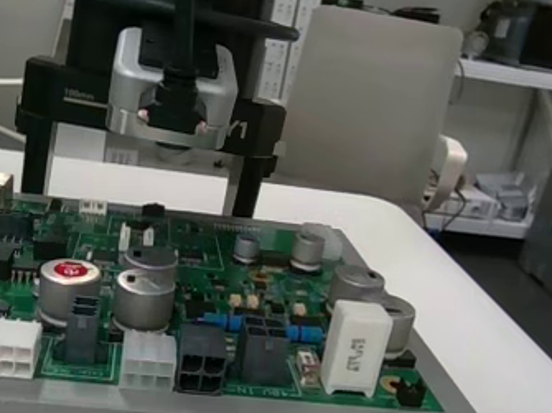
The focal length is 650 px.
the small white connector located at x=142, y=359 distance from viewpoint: 17 cm
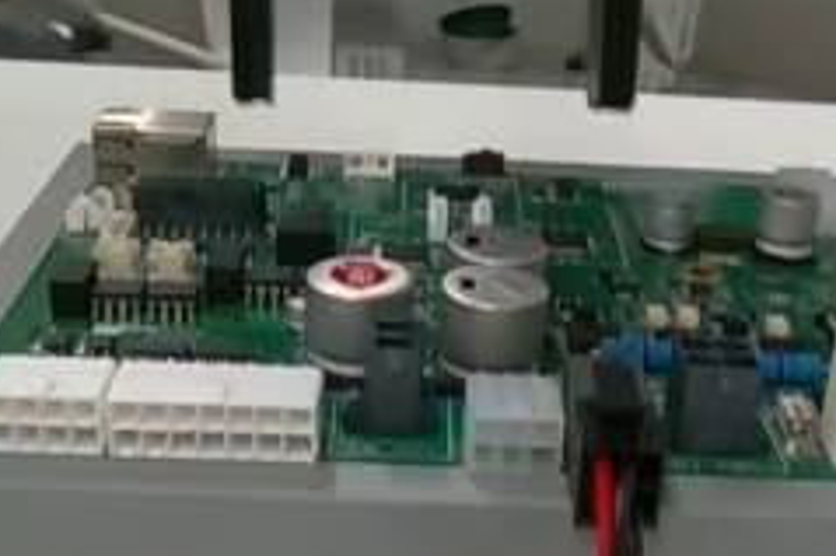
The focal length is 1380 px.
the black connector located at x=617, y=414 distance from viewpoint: 20 cm
